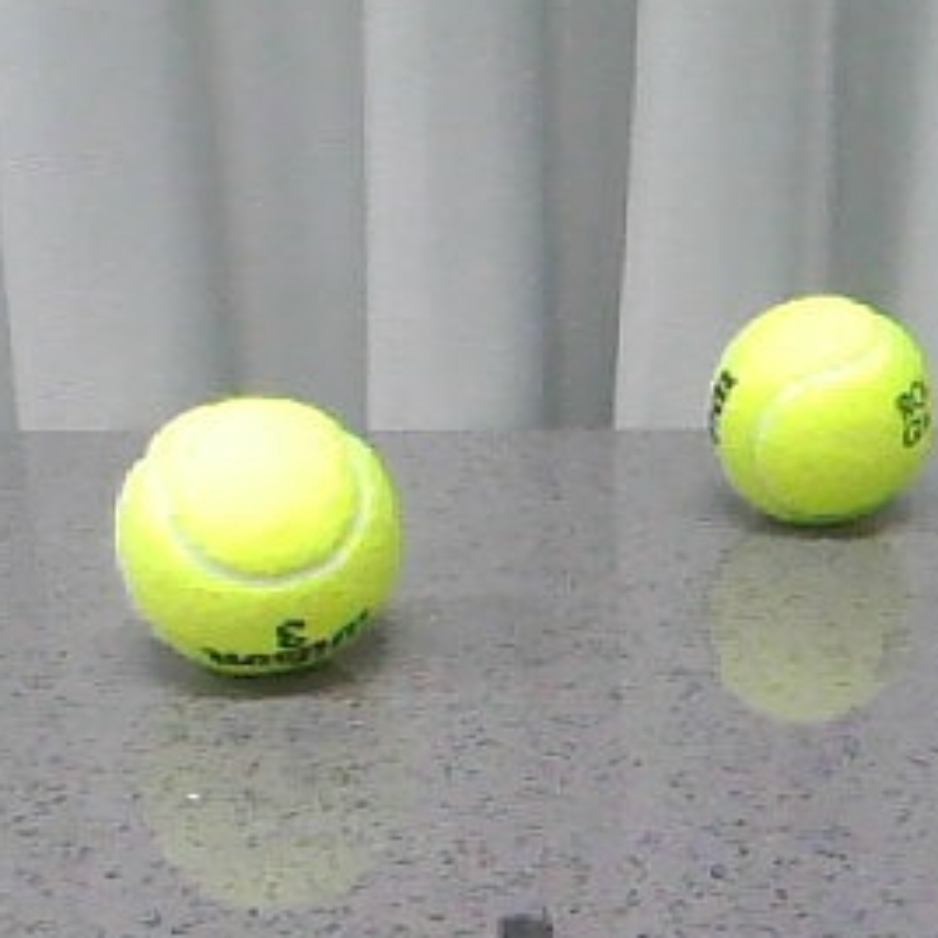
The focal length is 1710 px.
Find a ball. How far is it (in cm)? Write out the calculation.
Location: (257, 519)
Edges: (117, 535), (400, 535)
Apparent span = 400 - 117 = 283 px
Actual span ≈ 6.8 cm
Distance = focal length · actual span / apparent span = 1710 · 6.8 / 283 = 41.1 cm
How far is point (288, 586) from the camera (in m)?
0.403
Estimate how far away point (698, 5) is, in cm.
59.8
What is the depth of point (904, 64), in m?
0.615
